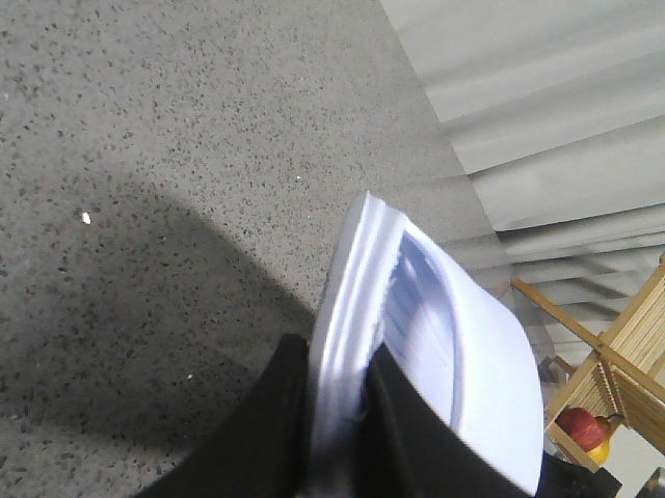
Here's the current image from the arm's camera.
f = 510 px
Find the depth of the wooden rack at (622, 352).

Approximately 93.3 centimeters

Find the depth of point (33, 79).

Approximately 18.9 centimeters

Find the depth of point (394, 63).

Approximately 57.6 centimeters

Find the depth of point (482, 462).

Approximately 7.1 centimeters

